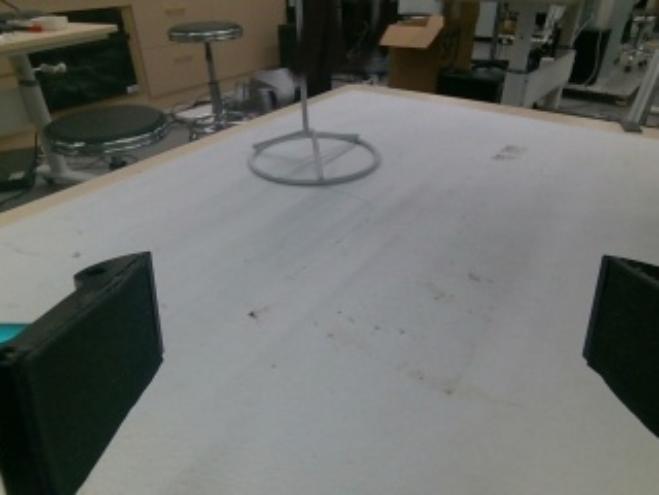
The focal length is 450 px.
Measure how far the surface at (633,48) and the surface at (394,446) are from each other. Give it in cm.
383.6 centimeters

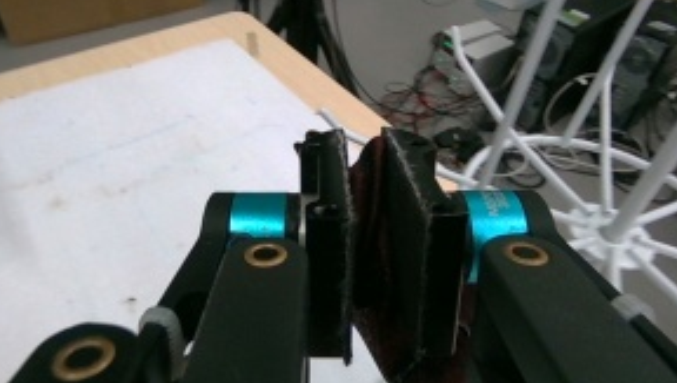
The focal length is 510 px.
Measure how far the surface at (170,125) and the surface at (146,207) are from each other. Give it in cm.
11.5 centimeters

